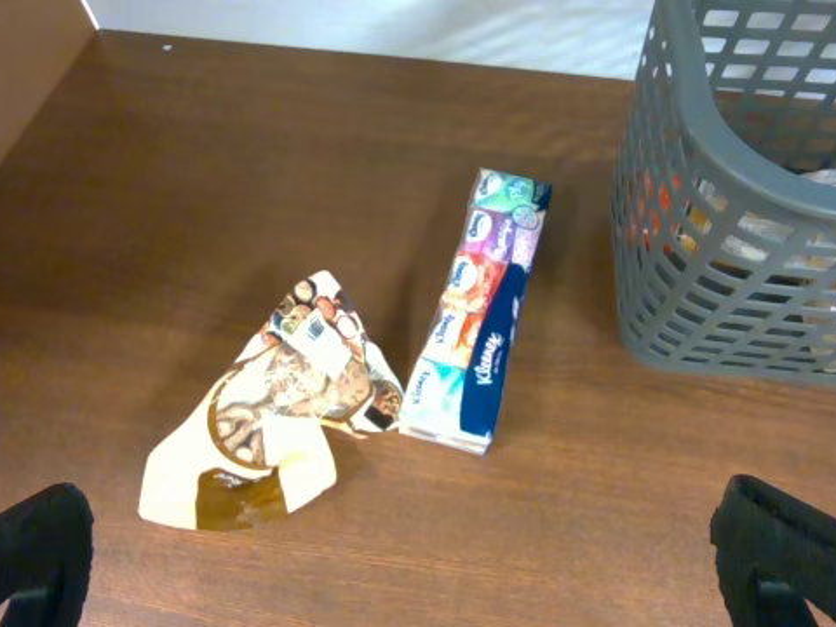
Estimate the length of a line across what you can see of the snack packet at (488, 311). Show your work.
Physical span ≈ 6.6 cm
Edge pixels: (440, 299), (516, 319)
Span in the image = √((516 − 440)² + (319 − 299)²) = 79 px
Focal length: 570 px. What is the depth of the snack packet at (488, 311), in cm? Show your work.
Depth = focal length × physical span / span in the image = 570 × 6.6 / 79 = 47.6 cm
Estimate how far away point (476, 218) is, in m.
0.520
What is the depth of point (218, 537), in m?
0.441
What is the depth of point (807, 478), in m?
0.463
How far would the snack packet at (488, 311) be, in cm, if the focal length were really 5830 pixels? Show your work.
Depth = focal length × physical span / span in the image = 5830 × 6.6 / 79 = 487.1 cm
